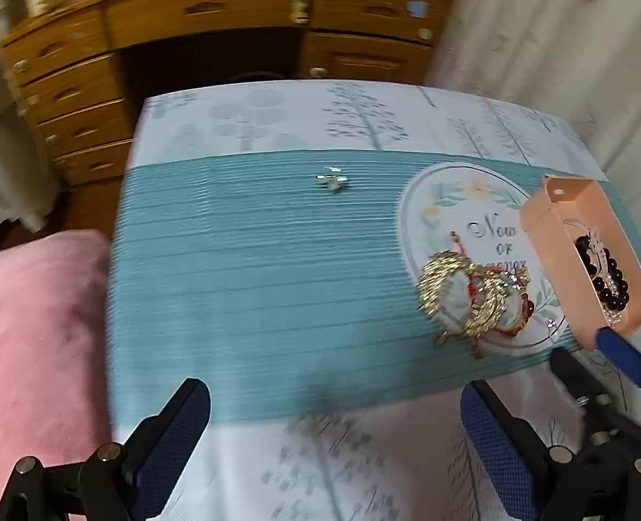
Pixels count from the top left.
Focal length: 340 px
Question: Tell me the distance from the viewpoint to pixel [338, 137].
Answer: From the viewpoint of this photo, pixel [338, 137] is 32.3 cm away.

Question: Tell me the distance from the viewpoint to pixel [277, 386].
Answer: From the viewpoint of this photo, pixel [277, 386] is 20.6 cm away.

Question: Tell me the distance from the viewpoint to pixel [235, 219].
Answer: From the viewpoint of this photo, pixel [235, 219] is 26.3 cm away.

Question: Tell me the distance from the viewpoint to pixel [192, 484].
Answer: From the viewpoint of this photo, pixel [192, 484] is 16.8 cm away.

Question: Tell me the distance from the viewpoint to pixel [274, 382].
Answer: From the viewpoint of this photo, pixel [274, 382] is 20.8 cm away.

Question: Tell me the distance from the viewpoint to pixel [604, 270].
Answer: From the viewpoint of this photo, pixel [604, 270] is 23.4 cm away.

